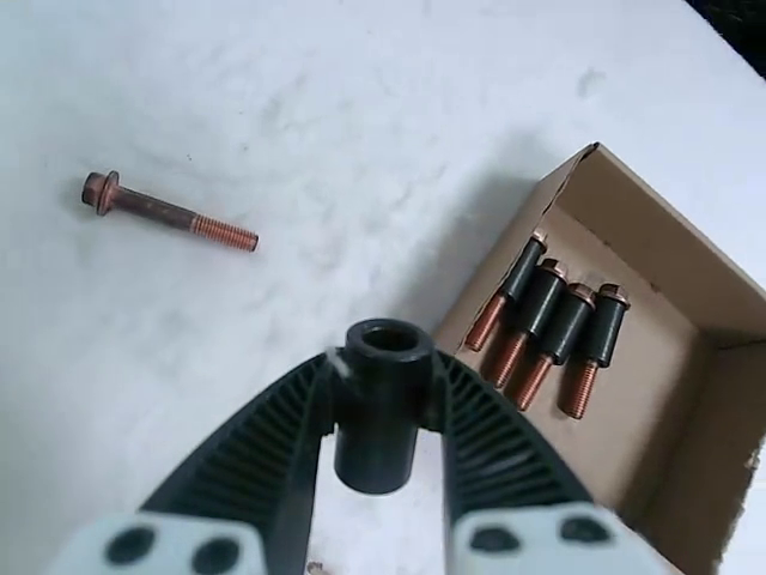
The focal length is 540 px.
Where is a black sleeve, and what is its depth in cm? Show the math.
Location: (381, 441)
Endpoints: (388, 319), (388, 494)
Span in pixels = 494 - 319 = 175 px
Actual span ~ 4.4 cm
Distance from the camera = focal length * actual span / span in pixels = 540 * 4.4 / 175 = 13.6 cm
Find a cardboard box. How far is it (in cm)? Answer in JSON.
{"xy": [652, 246], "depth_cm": 29.0}
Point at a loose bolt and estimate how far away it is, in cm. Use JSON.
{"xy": [168, 213], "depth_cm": 23.5}
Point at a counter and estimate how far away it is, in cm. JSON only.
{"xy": [311, 84], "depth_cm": 27.9}
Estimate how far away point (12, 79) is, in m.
0.237
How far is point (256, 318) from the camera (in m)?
0.245
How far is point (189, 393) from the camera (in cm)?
23.0
